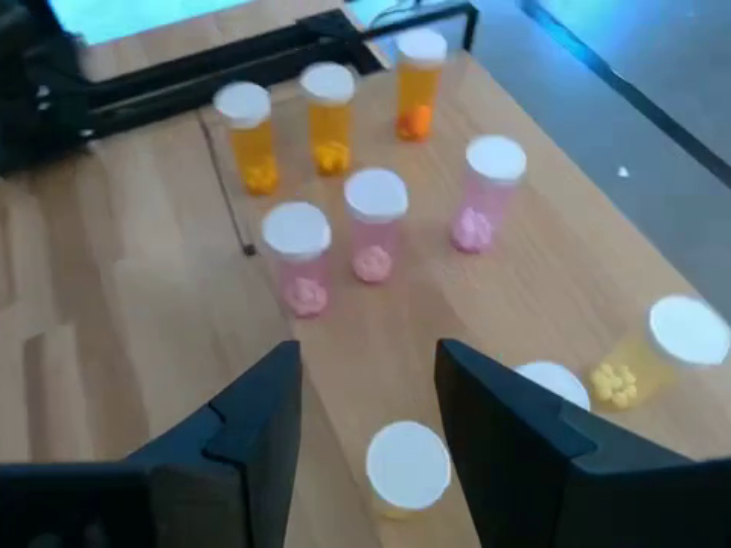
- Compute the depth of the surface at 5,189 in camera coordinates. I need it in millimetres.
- 483 mm.
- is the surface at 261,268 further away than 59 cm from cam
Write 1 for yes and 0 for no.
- 0
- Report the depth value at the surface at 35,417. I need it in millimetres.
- Its depth is about 362 mm.
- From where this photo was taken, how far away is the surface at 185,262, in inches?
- The depth is 17.3 in.
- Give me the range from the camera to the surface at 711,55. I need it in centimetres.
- I'd estimate 198.5 cm.
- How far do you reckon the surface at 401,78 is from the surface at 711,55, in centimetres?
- They're about 226.3 cm apart.
